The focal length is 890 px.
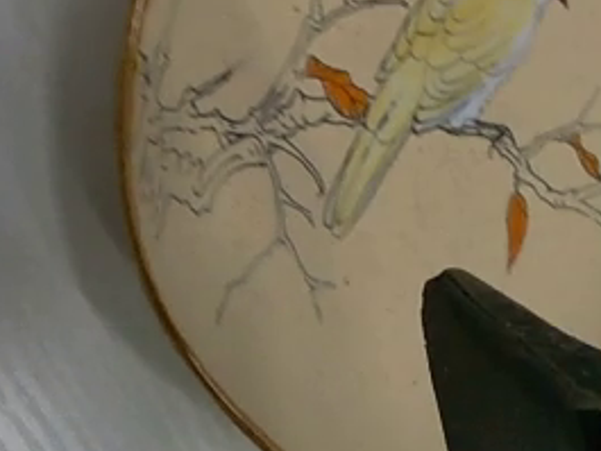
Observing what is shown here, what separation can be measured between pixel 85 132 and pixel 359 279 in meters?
0.075

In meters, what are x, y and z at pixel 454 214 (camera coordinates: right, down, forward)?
(0.039, -0.003, 0.230)

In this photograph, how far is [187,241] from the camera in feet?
0.559

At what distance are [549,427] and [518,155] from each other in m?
0.153

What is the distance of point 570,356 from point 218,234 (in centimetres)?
8.7

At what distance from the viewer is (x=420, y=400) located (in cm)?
22.6

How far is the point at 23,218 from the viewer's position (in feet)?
0.540

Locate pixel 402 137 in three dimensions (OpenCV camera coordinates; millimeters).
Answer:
(24, -21, 214)

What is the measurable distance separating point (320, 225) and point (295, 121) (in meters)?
0.025

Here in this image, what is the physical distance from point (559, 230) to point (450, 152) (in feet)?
0.168

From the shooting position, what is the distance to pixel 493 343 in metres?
0.120

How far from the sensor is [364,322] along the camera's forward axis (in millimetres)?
212

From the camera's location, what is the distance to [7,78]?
0.519 feet

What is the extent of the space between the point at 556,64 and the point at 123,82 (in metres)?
0.143

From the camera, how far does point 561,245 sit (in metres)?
0.258

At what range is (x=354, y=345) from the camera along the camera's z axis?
210 millimetres

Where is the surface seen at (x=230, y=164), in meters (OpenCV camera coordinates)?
(-0.014, -0.013, 0.179)

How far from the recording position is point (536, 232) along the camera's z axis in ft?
0.828
